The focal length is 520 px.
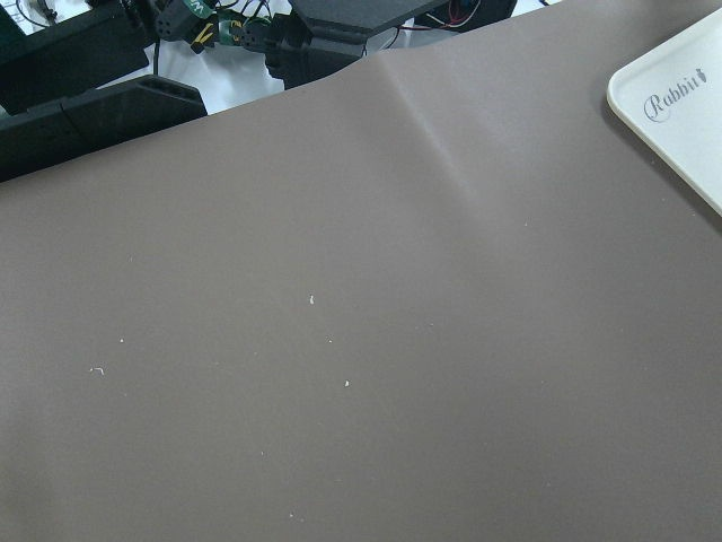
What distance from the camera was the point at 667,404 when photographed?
1.274ft

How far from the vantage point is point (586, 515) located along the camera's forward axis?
359 millimetres

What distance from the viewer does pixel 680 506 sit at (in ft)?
1.187

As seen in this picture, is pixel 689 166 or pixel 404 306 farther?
pixel 689 166

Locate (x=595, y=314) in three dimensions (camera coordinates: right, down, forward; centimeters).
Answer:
(18.4, 3.2, 41.4)

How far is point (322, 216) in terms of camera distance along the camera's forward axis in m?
0.440

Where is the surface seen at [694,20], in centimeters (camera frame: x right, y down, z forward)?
(34.4, -26.2, 53.8)

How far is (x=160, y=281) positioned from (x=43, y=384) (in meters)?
0.110

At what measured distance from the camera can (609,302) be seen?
1.372 ft

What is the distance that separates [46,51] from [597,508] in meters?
0.659

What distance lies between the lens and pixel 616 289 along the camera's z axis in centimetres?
42.2

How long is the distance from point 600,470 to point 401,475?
14.1cm

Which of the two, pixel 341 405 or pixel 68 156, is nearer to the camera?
pixel 341 405

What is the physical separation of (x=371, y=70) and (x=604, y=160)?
0.752 ft

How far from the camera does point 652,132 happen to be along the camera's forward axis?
480 millimetres

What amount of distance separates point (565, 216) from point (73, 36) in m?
0.530

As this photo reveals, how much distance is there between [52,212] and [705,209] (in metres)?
0.556

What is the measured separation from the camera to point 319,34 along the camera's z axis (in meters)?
0.503

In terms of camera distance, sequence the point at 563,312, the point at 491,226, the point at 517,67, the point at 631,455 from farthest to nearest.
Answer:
the point at 517,67 → the point at 491,226 → the point at 563,312 → the point at 631,455

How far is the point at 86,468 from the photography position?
362mm

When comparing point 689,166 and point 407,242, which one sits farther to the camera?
point 689,166

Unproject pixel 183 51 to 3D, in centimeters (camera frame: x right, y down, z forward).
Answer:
(-21.1, -26.4, 62.2)

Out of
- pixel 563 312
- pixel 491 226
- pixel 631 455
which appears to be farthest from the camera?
pixel 491 226
